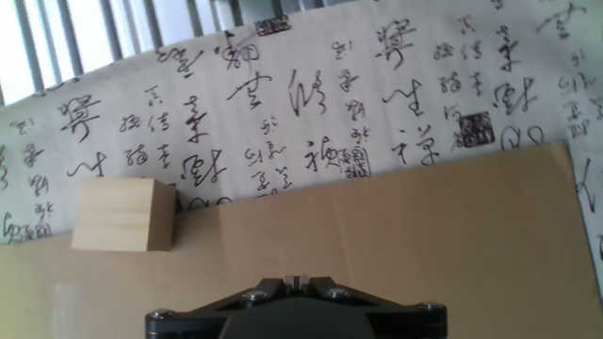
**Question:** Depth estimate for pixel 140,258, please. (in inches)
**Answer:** 15.6in

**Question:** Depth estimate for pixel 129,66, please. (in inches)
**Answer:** 15.1in

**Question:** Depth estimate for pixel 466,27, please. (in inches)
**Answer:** 16.2in

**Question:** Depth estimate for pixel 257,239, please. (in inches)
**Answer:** 15.7in

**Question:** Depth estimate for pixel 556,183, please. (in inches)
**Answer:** 16.0in

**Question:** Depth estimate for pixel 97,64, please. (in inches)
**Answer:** 16.1in

